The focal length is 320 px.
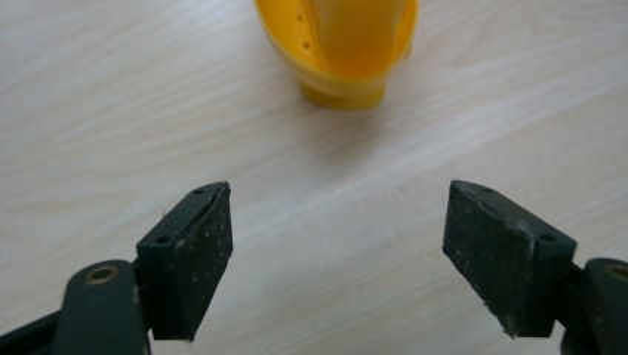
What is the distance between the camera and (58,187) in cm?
17.8

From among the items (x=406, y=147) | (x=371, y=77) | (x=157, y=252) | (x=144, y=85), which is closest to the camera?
(x=157, y=252)

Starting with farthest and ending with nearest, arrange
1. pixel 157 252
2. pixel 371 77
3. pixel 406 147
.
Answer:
pixel 406 147
pixel 371 77
pixel 157 252

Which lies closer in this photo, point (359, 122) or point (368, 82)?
point (368, 82)

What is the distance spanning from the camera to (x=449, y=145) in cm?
17.8

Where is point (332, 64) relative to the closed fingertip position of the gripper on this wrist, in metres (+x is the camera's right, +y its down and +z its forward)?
(-0.002, -0.057, 0.025)

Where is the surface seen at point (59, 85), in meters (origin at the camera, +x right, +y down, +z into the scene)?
(-0.164, -0.060, 0.205)

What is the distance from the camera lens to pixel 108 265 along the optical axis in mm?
68

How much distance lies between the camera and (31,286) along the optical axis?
0.520ft

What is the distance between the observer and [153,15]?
0.736 ft

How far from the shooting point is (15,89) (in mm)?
205

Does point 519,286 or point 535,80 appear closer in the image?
point 519,286

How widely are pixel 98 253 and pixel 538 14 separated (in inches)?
11.81

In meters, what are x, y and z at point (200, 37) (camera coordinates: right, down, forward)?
(-0.076, -0.094, 0.215)

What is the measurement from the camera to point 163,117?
7.57 inches

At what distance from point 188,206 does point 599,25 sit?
266 millimetres

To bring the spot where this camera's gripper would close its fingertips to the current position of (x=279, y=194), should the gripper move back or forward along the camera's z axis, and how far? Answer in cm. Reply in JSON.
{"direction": "forward", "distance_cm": 5.8}

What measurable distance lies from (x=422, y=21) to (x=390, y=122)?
0.081 metres

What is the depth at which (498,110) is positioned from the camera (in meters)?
0.184

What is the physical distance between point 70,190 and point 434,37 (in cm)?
23.6

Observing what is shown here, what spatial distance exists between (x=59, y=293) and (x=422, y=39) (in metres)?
0.249

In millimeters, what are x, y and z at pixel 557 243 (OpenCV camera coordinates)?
(49, 13, 64)

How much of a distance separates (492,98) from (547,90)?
33mm

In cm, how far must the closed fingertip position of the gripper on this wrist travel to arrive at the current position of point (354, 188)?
5.9

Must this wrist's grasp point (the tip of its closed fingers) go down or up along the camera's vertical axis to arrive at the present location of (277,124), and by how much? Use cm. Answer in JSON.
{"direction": "up", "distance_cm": 3.8}

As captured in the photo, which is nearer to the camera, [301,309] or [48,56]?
[301,309]

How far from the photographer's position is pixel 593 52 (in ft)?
0.644
